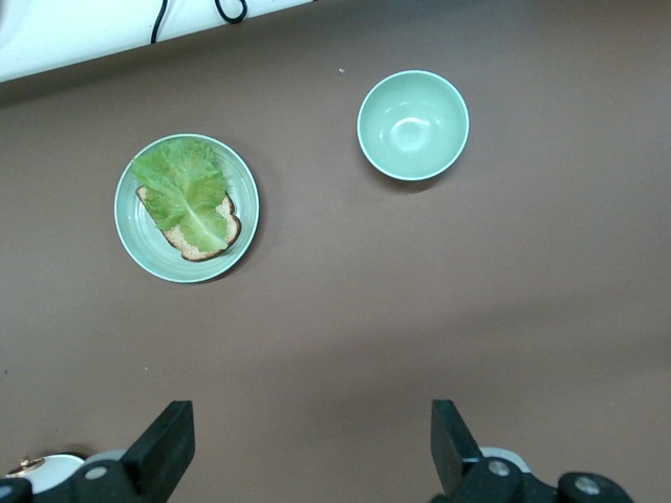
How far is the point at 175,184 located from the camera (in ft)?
1.740

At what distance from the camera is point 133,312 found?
572mm

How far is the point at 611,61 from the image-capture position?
53.0cm

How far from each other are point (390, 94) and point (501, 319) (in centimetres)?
32.6

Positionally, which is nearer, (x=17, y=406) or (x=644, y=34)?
(x=644, y=34)

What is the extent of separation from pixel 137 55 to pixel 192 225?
273mm

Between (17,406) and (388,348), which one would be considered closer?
(388,348)

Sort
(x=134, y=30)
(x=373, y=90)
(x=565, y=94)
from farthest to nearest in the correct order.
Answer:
(x=134, y=30) → (x=565, y=94) → (x=373, y=90)

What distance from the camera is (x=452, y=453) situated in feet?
0.390

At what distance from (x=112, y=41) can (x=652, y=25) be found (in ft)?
2.412

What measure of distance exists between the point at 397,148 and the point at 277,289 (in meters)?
0.250

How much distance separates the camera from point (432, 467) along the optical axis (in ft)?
1.778

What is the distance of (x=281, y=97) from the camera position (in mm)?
561

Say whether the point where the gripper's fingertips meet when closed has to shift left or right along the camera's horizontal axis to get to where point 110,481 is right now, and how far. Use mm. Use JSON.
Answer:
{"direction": "left", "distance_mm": 47}

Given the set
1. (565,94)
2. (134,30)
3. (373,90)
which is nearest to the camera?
(373,90)

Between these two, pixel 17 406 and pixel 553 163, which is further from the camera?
pixel 17 406

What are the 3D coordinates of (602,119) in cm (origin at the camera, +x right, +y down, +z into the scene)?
(34.7, -17.9, 53.0)

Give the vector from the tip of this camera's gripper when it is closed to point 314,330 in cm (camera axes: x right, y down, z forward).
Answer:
(-2.4, 3.9, 39.0)

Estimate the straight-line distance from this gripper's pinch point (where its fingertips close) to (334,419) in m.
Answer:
0.419

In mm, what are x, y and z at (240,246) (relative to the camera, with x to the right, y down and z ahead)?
(-132, -12, 548)

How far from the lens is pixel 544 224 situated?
534mm

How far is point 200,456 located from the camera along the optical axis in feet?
1.853

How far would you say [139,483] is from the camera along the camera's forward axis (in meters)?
0.112

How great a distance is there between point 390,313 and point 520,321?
0.172 meters

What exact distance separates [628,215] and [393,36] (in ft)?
1.289

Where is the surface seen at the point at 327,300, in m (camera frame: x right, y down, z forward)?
(-0.015, 0.060, 0.553)

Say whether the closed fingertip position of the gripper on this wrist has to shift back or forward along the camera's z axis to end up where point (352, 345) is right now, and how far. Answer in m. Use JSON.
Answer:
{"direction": "forward", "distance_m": 0.386}
